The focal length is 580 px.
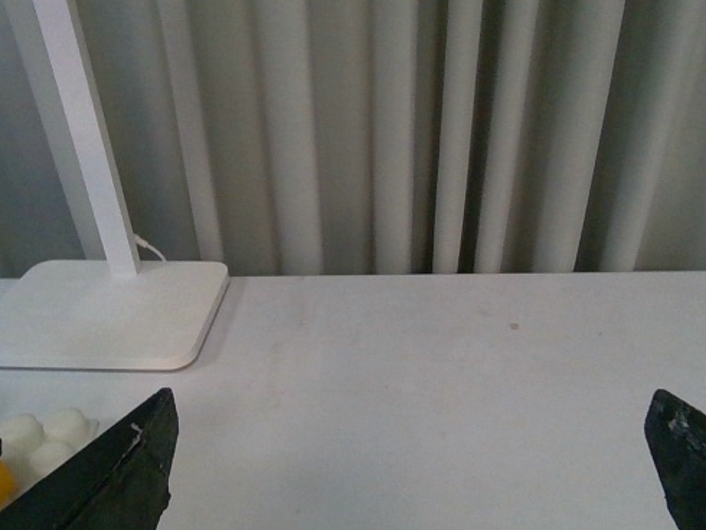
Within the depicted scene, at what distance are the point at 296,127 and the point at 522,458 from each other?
354 millimetres

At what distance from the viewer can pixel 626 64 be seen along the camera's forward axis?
20.47 inches

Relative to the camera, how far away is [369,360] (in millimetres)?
476

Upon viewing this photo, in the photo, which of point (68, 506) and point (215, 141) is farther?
point (215, 141)

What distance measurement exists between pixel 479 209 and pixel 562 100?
13.4 cm

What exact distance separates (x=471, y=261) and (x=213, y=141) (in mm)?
298

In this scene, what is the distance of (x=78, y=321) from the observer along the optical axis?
504 mm

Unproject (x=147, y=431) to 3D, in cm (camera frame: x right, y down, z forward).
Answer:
(-3.1, 2.5, 8.5)

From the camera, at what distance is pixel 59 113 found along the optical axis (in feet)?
1.794

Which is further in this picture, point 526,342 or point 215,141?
point 215,141

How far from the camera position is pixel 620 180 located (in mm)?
557

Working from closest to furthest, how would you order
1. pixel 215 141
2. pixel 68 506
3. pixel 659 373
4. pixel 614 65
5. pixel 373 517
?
pixel 68 506 → pixel 373 517 → pixel 659 373 → pixel 614 65 → pixel 215 141

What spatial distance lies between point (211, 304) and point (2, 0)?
340 mm

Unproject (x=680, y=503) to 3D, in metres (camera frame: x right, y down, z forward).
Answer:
(0.052, 0.038, 0.089)

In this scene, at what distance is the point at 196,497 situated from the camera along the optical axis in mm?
358

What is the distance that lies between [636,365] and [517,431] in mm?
135

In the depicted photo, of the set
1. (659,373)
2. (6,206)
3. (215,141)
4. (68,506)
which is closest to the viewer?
(68,506)

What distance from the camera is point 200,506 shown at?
1.157 ft

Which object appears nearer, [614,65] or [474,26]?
[474,26]

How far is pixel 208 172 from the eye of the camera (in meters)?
0.576

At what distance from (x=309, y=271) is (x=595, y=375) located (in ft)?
1.016

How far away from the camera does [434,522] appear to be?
1.114ft

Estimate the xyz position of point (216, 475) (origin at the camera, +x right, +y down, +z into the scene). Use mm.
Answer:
(-89, 139, 373)
